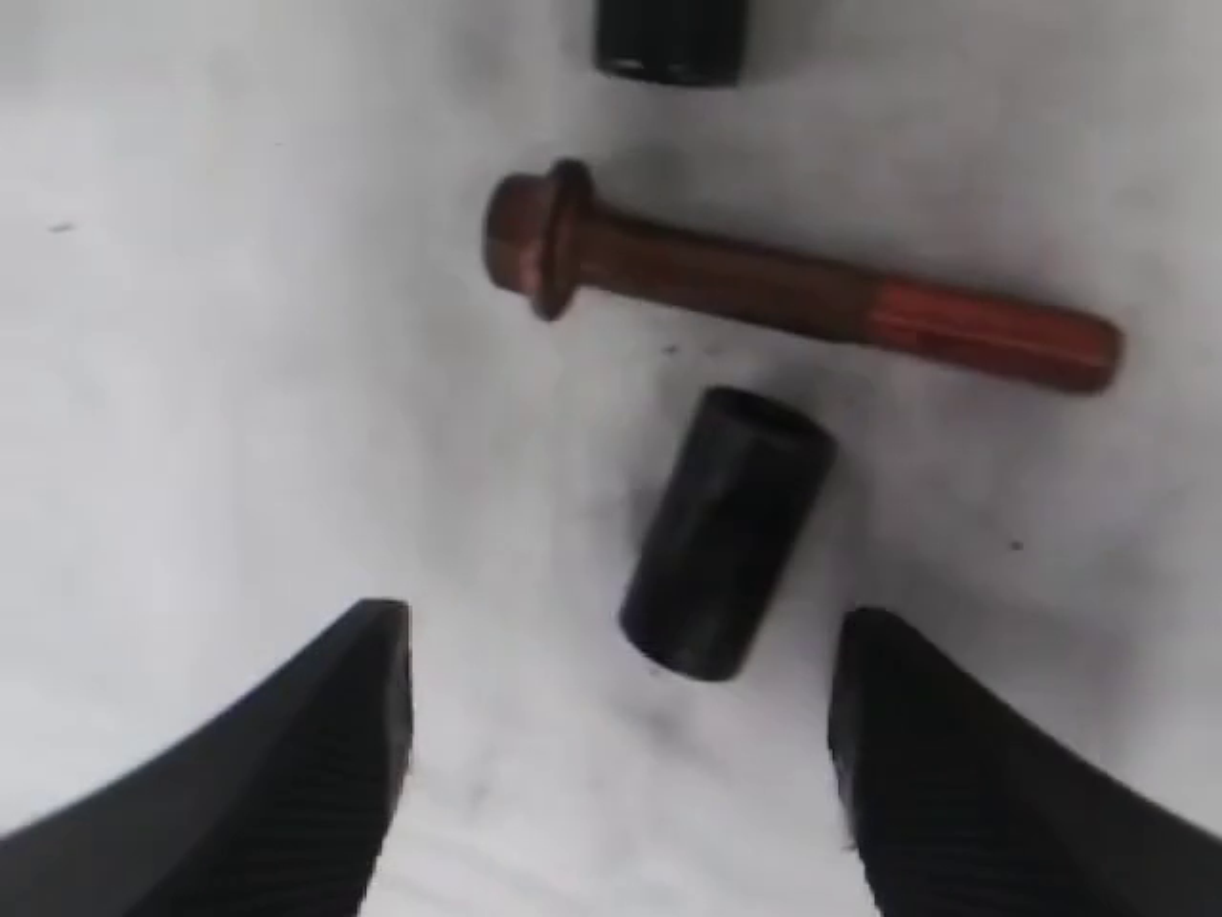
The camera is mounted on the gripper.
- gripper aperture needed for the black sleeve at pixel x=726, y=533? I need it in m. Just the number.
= 0.017
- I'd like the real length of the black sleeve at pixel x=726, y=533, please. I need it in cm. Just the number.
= 3.6
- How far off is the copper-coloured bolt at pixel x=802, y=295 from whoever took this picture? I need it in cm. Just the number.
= 10.9
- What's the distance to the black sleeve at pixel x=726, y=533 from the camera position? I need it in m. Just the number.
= 0.111
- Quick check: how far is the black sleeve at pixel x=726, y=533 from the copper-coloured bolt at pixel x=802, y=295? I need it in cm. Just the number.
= 2.9
